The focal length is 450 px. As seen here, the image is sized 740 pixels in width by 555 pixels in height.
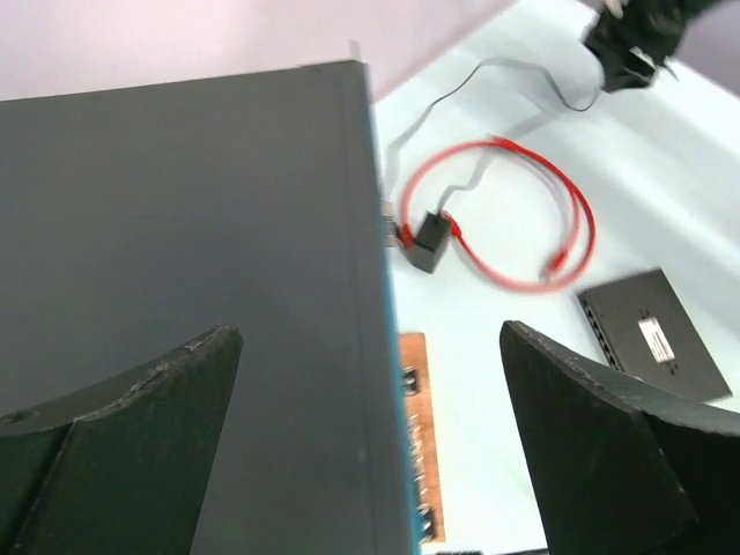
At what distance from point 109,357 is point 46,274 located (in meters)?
0.069

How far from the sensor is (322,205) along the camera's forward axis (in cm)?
27.1

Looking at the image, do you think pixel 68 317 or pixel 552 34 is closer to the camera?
pixel 68 317

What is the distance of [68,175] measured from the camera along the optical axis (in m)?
0.286

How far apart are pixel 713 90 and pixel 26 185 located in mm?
843

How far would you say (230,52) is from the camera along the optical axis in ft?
1.489

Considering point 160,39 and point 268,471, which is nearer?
point 268,471

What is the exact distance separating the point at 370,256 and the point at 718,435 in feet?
0.686

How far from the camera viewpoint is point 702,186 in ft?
1.971

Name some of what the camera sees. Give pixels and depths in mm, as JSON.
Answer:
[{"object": "switch port", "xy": [599, 330], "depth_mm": 533}]

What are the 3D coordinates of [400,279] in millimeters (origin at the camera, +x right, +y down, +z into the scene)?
(34, -2, 574)

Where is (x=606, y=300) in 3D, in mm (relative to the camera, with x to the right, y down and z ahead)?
(283, 23, 546)

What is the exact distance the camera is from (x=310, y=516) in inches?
8.26

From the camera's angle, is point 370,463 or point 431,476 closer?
point 370,463

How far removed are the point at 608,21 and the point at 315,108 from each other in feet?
1.298

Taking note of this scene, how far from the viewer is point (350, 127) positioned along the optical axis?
0.291m

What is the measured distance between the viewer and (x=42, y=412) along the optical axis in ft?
0.259

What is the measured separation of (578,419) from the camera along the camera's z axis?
94mm
